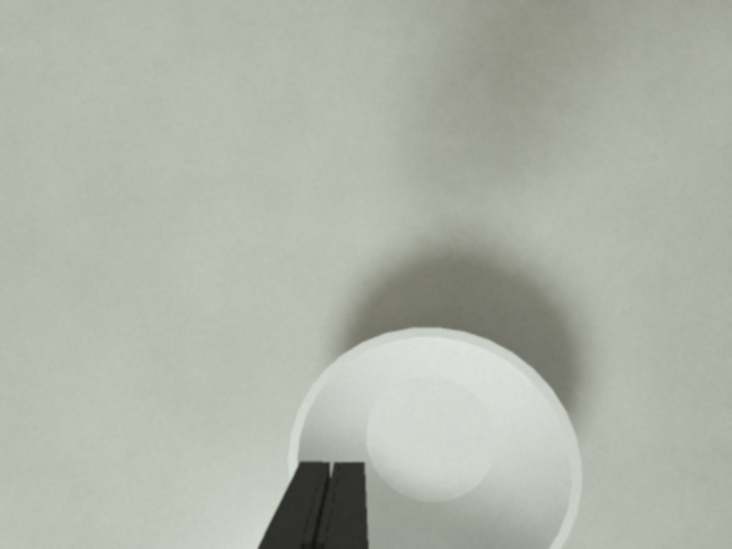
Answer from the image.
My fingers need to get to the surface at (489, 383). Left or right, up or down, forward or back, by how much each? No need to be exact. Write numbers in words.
forty-eight millimetres to the right, eight millimetres up and seventy-five millimetres forward
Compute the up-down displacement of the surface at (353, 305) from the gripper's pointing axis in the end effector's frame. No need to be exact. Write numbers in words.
thirty-four millimetres up
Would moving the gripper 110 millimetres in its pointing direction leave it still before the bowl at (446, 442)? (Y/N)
N
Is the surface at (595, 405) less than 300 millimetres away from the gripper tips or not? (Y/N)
Y
